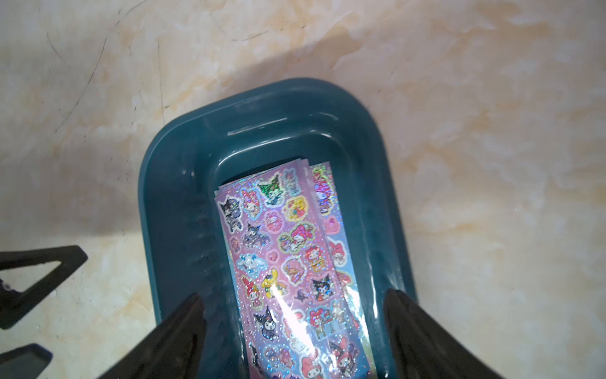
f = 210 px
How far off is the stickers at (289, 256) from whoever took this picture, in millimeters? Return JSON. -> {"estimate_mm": 176}
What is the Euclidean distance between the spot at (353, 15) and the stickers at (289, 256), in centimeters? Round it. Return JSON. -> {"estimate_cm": 19}
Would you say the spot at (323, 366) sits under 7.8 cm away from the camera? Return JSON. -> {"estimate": false}
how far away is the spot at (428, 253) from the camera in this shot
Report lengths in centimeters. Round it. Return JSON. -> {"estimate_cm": 16}
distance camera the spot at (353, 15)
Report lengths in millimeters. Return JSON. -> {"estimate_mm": 173}
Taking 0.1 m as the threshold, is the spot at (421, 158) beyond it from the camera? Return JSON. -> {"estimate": true}
